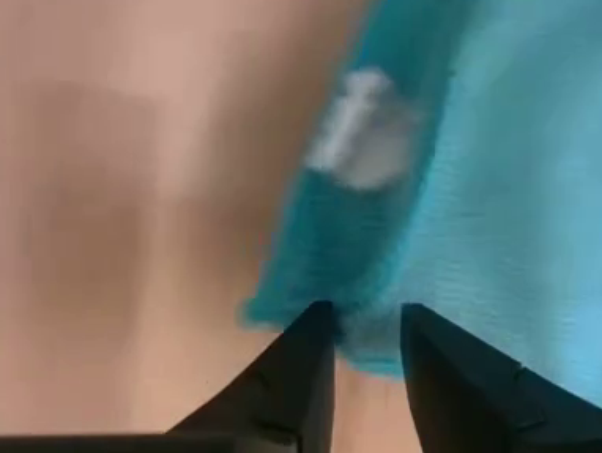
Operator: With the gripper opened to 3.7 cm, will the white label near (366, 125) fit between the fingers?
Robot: Yes
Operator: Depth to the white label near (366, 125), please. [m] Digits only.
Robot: 0.110
